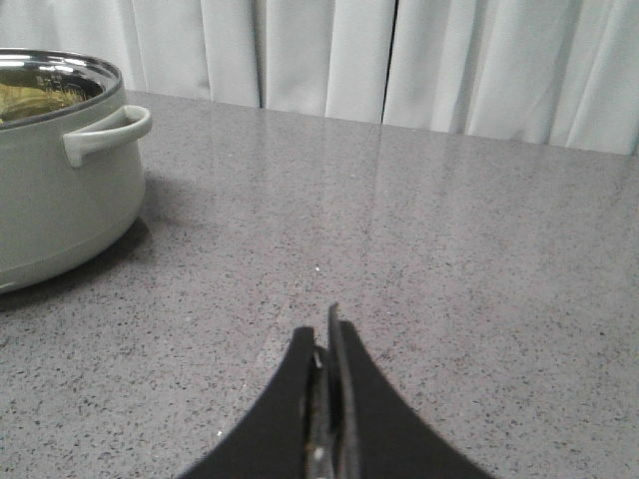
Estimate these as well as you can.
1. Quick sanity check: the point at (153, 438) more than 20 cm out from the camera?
Yes
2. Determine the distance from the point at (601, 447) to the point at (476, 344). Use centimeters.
~9.6 cm
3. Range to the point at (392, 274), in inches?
~16.8 in
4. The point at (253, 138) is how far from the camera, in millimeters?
~690 mm
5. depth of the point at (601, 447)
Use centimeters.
~28.9 cm
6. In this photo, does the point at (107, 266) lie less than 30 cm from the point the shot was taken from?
No
